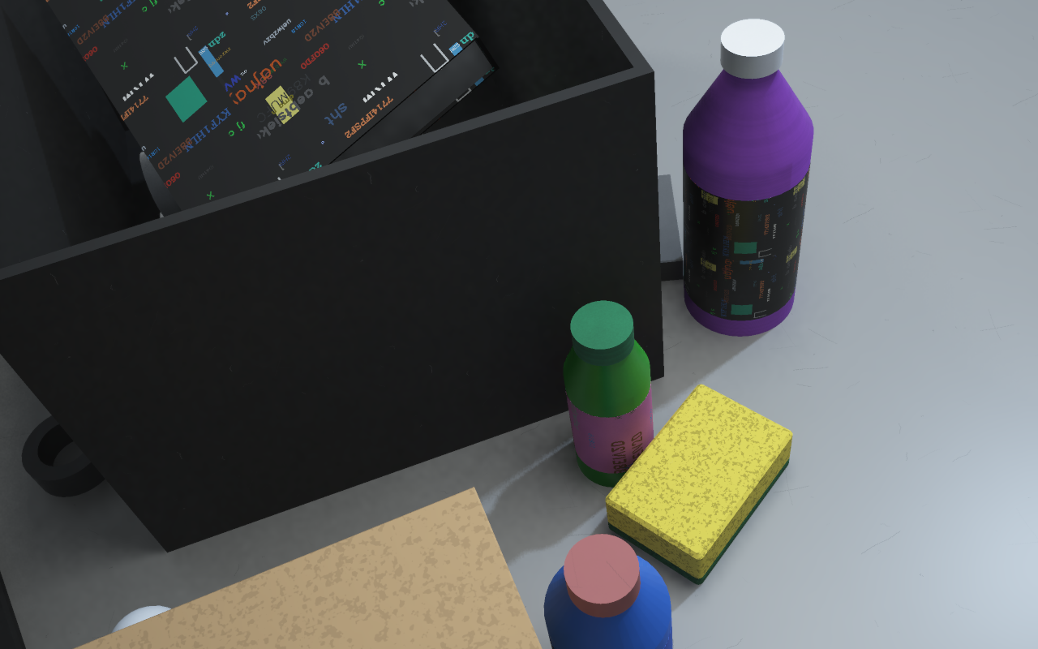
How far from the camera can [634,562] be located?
40.9 cm

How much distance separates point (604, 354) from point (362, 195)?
13.6cm

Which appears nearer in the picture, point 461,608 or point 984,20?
point 461,608

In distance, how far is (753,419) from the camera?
0.55 metres

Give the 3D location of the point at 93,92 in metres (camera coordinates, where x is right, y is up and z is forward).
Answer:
(-0.312, 0.170, 0.757)

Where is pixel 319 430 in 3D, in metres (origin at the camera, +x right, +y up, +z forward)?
(-0.105, -0.056, 0.542)

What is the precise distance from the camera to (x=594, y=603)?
0.40 meters

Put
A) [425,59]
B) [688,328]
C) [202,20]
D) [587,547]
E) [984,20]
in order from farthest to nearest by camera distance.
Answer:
1. [984,20]
2. [688,328]
3. [202,20]
4. [425,59]
5. [587,547]

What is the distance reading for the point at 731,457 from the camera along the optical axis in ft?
1.75

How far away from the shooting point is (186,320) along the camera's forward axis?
456 mm

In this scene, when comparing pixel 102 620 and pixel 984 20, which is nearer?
pixel 102 620

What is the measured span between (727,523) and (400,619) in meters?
0.18

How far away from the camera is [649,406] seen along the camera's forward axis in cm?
52.9

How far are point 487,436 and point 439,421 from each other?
37 millimetres

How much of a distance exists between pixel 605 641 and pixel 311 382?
195 mm

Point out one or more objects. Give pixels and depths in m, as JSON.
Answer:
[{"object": "bottle", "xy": [744, 187], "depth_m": 0.527}]

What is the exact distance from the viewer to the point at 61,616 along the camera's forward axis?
0.56m

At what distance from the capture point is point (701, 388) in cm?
56.3
